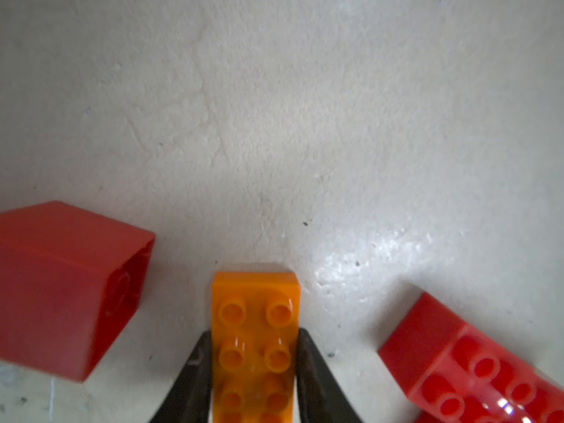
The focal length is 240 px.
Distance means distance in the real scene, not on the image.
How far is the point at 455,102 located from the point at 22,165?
5.70 inches

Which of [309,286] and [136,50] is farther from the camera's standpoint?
[309,286]

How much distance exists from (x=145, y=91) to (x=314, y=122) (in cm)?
5.5

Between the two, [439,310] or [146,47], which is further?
[439,310]

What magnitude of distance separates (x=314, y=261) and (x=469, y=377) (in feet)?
0.187

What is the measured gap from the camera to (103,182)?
0.073m

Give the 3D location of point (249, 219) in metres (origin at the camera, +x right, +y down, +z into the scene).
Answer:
(-0.012, 0.003, 0.083)

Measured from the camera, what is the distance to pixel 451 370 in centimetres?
8.5

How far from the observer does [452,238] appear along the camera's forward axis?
9.5 centimetres

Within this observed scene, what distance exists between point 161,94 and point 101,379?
0.344 ft

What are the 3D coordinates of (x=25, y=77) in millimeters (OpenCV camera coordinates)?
(-80, -39, 63)

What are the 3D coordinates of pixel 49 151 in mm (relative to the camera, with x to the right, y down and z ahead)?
(-77, -18, 69)

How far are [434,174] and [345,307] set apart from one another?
55mm

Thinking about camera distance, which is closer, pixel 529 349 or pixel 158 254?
pixel 158 254

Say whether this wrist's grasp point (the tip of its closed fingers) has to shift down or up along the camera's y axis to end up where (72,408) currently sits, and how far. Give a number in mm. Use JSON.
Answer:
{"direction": "down", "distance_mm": 28}

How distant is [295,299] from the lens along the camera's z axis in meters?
0.082

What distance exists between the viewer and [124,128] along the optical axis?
7.1 centimetres

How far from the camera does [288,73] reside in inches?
2.95

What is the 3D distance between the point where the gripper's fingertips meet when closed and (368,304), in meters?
0.048

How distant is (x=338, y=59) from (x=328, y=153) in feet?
0.089

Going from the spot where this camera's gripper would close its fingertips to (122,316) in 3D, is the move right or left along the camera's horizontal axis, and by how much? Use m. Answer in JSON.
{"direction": "left", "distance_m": 0.039}

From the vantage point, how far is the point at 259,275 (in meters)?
0.085

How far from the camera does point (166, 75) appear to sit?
0.070 m

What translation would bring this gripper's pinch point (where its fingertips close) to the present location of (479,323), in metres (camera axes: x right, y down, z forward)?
(0.089, -0.007, 0.010)

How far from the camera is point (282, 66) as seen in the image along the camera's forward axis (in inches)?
2.92
